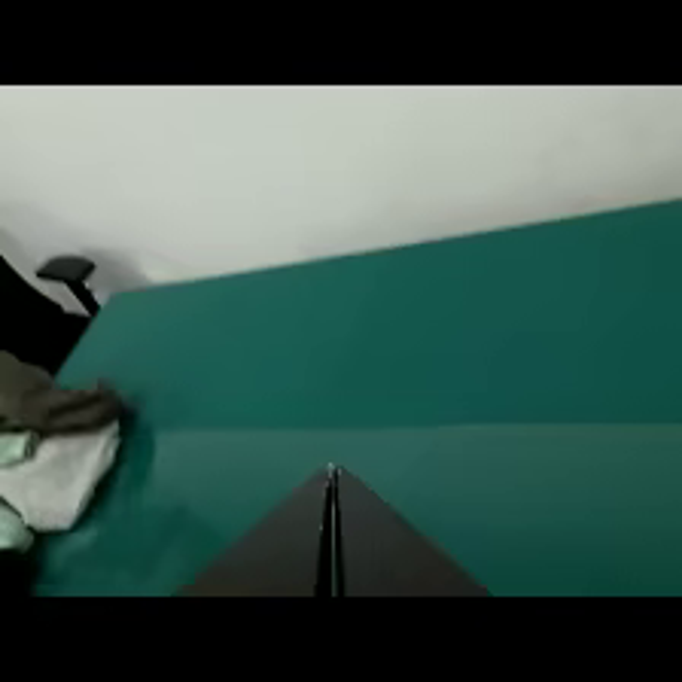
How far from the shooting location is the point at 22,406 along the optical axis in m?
0.783

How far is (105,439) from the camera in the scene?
32.58 inches

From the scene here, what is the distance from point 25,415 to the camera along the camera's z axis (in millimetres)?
783

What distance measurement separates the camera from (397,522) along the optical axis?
135 millimetres

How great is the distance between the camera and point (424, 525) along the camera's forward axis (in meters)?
0.594

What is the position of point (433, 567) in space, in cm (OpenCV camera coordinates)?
(2.3, 3.1, 11.5)

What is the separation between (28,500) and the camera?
0.774m

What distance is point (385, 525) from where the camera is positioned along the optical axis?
0.132 meters

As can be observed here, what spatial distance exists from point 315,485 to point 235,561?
41mm

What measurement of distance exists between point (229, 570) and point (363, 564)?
0.096 ft

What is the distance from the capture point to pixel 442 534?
582 millimetres

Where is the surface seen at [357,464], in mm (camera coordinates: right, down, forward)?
(60, 83, 676)

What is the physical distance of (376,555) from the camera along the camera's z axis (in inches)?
4.77

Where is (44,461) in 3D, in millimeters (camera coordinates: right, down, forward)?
(-287, 94, 796)
